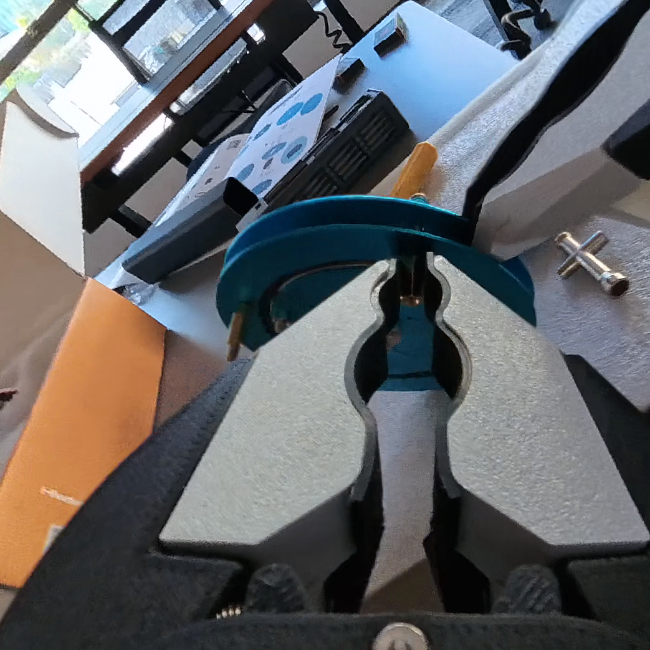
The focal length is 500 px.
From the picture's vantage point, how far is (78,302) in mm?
464

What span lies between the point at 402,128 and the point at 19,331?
0.404 meters

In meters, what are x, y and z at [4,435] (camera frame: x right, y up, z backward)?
(-0.230, -0.081, -0.432)

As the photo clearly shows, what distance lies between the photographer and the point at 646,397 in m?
0.162

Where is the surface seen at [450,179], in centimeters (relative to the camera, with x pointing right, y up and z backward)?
(8.9, 10.0, -32.9)

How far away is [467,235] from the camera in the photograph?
14.9cm

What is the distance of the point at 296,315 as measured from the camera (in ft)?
0.595

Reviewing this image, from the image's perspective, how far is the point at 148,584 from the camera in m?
0.067

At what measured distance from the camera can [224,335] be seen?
1.452 feet

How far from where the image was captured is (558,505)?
0.065 m

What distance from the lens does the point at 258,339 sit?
0.637 ft

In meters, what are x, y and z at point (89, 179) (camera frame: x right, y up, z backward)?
(-0.604, 0.399, -1.480)

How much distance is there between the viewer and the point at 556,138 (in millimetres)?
115
